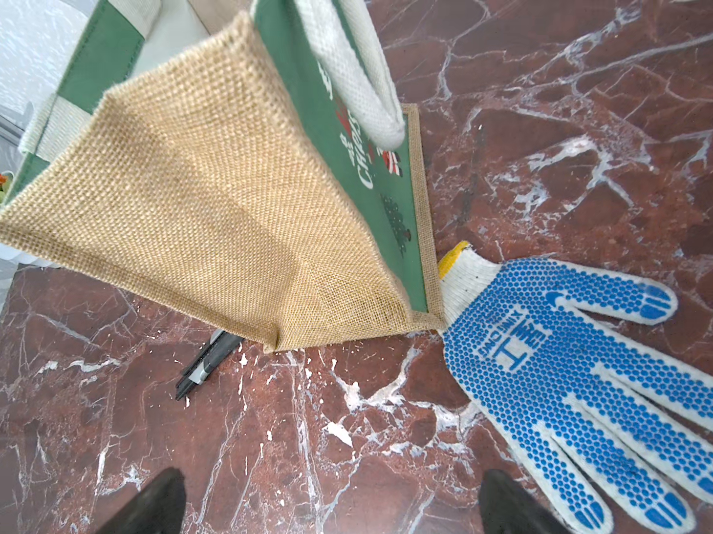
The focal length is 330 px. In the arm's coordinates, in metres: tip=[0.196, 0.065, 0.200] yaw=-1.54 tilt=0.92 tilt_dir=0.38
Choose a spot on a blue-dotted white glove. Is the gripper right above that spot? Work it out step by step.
Blue-dotted white glove: pixel (566, 385)
Spot straight below the gripper: (433, 455)
Offset right in the picture ≈ 0.098 m
Offset up in the picture ≈ 0.046 m
Picture right, in the arm's axes = (cos(yaw), sin(yaw)) = (cos(-1.54), sin(-1.54)) = (0.031, -1.000)
Picture up, in the arm's axes = (-sin(yaw), cos(yaw)) = (1.000, 0.031)
Move = offset right × picture right + offset up × picture up = 0.098 × (0.031, -1.000) + 0.046 × (1.000, 0.031) = (0.049, -0.097) m
Target = tip + move = (0.196, 0.065) + (0.049, -0.097) = (0.245, -0.032) m
Distance to move = √(0.049² + (-0.097)²) = 0.109 m
Lined up (within 0.02 m)? 0.109 ≥ 0.02, so no
